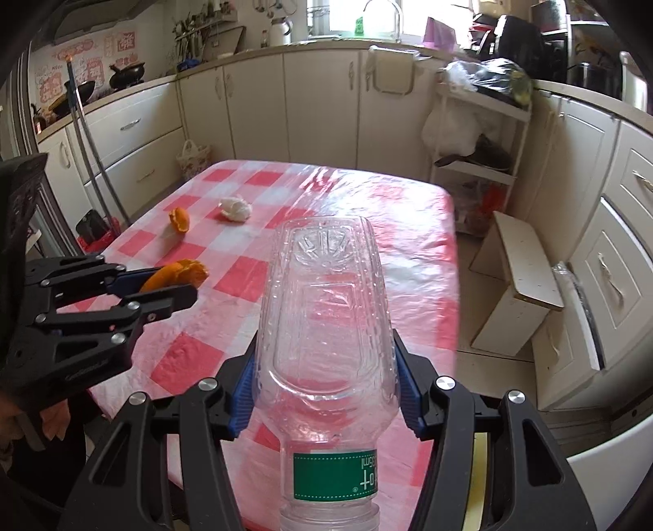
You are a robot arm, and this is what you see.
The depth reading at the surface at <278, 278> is 11.2 cm.
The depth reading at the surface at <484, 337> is 58.3 cm.
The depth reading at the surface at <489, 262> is 75.5 cm.
